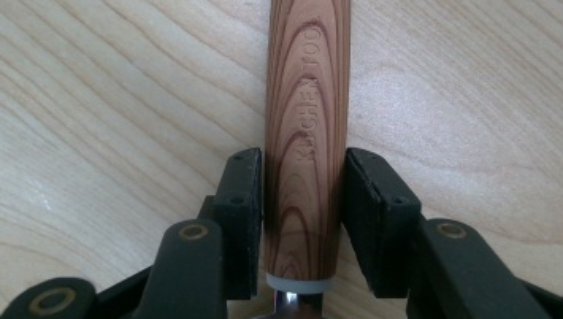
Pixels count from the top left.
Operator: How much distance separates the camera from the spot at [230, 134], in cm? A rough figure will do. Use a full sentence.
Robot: The depth of the spot at [230, 134] is 11 centimeters.
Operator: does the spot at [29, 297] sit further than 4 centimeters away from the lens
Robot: Yep
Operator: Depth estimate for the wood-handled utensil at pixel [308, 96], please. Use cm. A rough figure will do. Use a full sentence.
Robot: The distance between the lens and the wood-handled utensil at pixel [308, 96] is 8 centimeters.
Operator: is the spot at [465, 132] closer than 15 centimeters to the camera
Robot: Yep
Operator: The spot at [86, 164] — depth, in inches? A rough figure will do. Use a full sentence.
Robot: The spot at [86, 164] has a depth from the camera of 4 inches.
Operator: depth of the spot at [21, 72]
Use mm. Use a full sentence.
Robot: The spot at [21, 72] has a depth from the camera of 111 millimeters.
